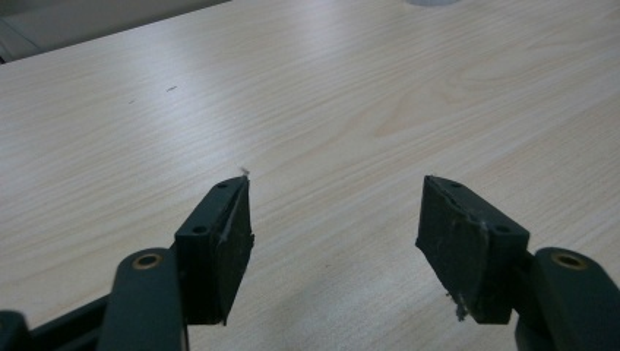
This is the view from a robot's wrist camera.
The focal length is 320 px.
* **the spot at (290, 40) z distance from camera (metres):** 0.315
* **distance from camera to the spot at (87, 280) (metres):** 0.140
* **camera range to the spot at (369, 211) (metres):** 0.153
